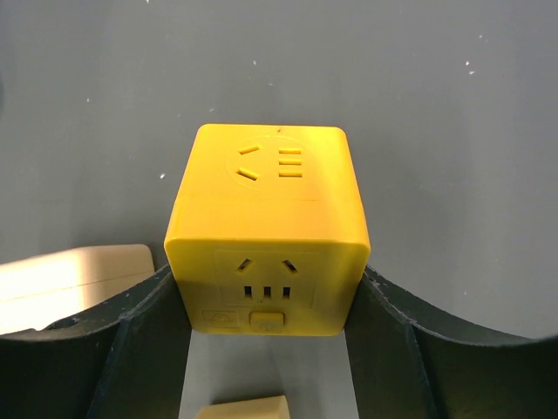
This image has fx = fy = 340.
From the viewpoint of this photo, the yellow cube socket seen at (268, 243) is 0.093 m away.
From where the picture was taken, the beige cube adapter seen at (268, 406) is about 0.161 m away.
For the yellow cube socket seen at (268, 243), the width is 0.056 m.
